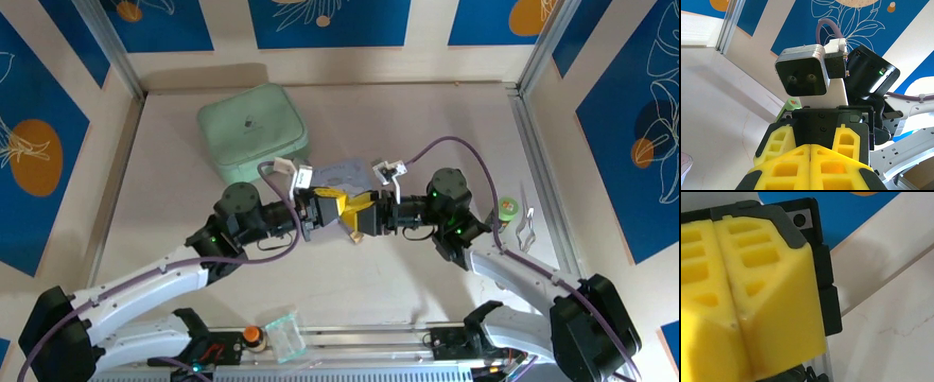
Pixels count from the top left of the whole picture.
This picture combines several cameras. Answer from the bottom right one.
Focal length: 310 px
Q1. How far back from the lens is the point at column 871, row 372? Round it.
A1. 50 centimeters.

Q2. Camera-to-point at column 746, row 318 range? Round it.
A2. 6 centimeters.

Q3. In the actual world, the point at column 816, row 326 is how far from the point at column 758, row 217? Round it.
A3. 5 centimeters.

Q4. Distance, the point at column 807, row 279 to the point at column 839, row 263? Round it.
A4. 66 centimeters.

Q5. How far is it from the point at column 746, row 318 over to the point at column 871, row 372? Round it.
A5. 47 centimeters.

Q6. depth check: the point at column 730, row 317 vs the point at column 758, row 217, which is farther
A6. The point at column 758, row 217.

